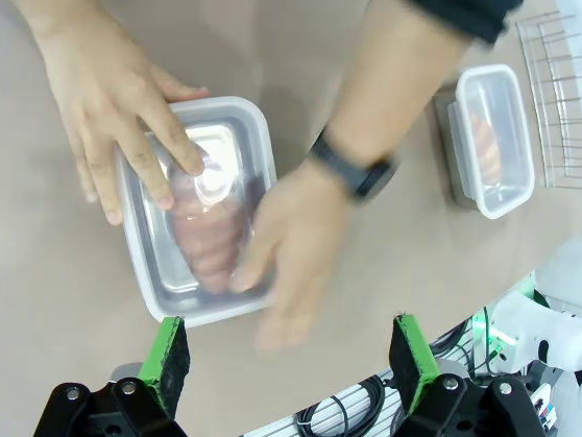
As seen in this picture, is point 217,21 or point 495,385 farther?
point 217,21

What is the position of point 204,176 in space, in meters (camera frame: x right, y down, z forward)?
(-0.078, -0.038, 0.337)

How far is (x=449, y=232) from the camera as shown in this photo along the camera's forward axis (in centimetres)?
49.0

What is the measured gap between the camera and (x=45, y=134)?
299 millimetres

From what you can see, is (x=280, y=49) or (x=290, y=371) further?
(x=290, y=371)

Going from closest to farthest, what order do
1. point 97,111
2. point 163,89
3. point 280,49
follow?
1. point 97,111
2. point 163,89
3. point 280,49

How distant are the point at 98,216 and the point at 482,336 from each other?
0.792 meters

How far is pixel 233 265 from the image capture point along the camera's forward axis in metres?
0.350

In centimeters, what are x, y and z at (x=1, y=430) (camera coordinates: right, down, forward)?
(-34.7, 25.8, 30.4)

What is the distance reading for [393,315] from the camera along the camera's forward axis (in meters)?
0.474

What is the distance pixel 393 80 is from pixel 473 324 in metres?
0.697

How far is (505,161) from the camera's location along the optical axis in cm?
48.3

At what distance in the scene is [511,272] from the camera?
56.1cm

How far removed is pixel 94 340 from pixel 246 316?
0.167 m

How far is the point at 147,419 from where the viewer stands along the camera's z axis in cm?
7.9

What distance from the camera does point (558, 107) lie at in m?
0.571

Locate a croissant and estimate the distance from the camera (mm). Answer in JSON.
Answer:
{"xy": [207, 236], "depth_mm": 333}

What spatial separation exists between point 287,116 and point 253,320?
0.223 metres
